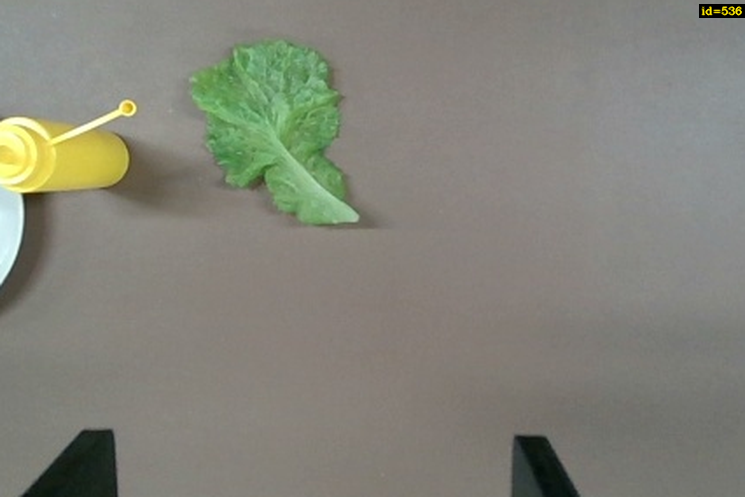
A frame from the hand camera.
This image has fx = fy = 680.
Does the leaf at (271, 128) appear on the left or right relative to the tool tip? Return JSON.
{"value": "left"}
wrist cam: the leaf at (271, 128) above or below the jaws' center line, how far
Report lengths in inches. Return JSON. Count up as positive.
{"up_in": 3.0}
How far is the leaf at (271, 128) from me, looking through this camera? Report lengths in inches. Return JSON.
{"value_in": 21.3}
